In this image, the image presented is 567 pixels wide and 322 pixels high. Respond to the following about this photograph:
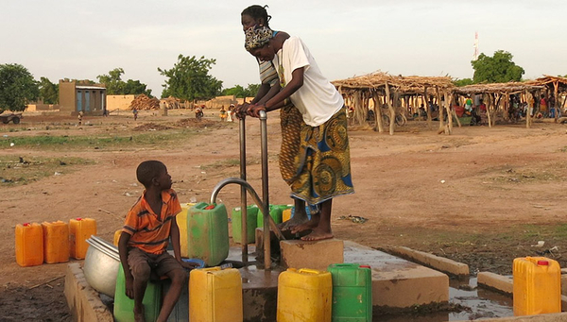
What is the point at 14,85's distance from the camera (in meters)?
36.0

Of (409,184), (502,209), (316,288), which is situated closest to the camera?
(316,288)

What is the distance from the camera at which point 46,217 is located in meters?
8.13

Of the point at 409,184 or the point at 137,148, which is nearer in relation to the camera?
the point at 409,184

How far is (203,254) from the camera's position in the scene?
13.8ft

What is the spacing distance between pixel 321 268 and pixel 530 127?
2456cm

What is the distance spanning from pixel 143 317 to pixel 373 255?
194 cm

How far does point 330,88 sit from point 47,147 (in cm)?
1507

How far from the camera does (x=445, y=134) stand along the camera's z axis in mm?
22812

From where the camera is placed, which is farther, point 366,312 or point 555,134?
point 555,134

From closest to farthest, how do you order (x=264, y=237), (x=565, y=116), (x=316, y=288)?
(x=316, y=288)
(x=264, y=237)
(x=565, y=116)

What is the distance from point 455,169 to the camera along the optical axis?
41.4 feet

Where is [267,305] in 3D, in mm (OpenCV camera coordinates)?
(-90, 835, 3832)

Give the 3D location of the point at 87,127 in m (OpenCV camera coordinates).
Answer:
(-7.88, -1.33, 26.69)

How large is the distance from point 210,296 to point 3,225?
17.0ft

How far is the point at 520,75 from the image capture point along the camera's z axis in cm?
4738

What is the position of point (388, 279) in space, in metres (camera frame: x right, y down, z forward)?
(0.64, 0.72, 4.04)

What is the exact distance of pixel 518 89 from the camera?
2770 cm

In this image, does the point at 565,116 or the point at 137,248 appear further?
the point at 565,116

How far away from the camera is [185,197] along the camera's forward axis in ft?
31.7

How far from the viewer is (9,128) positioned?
84.2 feet

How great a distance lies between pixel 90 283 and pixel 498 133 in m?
21.0

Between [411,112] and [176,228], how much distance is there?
36768mm
